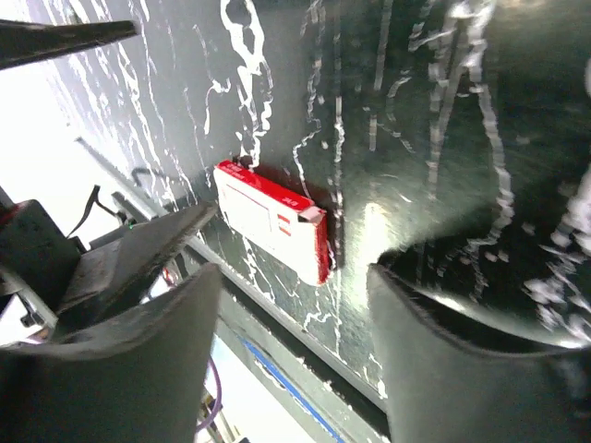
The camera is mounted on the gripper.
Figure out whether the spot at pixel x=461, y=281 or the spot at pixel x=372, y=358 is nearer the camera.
The spot at pixel x=461, y=281.
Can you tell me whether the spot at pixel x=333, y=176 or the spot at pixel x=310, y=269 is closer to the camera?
The spot at pixel x=333, y=176.
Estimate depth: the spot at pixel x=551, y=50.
Approx. 7.2 centimetres.
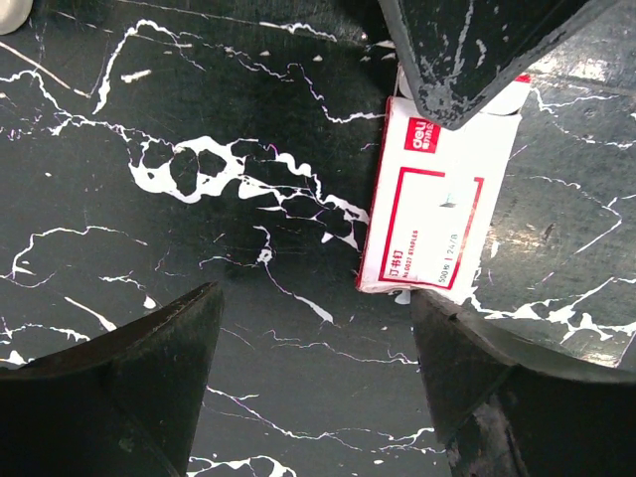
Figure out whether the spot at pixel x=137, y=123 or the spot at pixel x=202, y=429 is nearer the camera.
The spot at pixel x=137, y=123.
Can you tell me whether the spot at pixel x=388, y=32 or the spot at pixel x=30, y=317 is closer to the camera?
The spot at pixel x=388, y=32.
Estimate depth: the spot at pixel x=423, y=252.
Approx. 13.5 centimetres.
